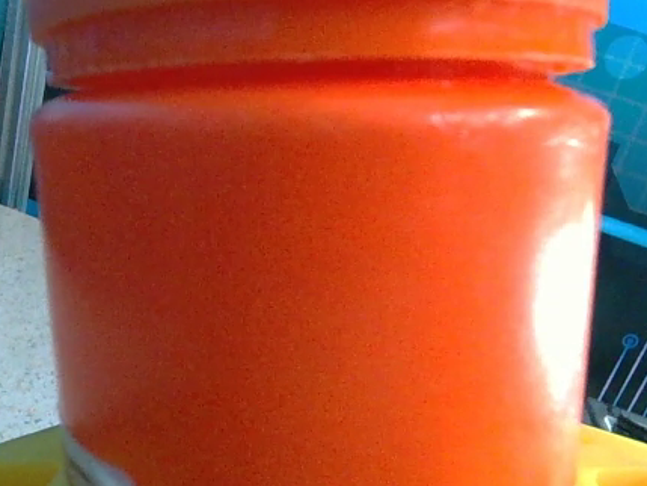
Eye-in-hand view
Prompt: Calculate the distance from the point at (157, 444) to the bottle at (318, 314).
Response: 1.9cm

Prompt: What distance separates the bottle at (318, 314) from the camera?
Options: 4.5cm | 1.6cm | 2.7cm | 1.0cm
Response: 4.5cm

Prompt: Seen from the camera, which is farther off, the point at (631, 168) or the point at (525, 11)?
Options: the point at (525, 11) | the point at (631, 168)
Response: the point at (631, 168)

Prompt: Say the depth of the point at (610, 172).
Options: 63.3cm | 113.3cm
Response: 63.3cm

